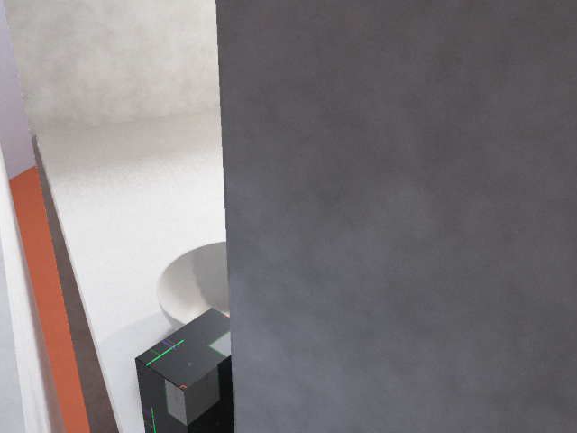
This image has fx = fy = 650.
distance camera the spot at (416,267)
15.1 inches
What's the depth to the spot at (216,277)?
35.0 inches
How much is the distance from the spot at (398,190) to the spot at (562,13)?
5.0 inches
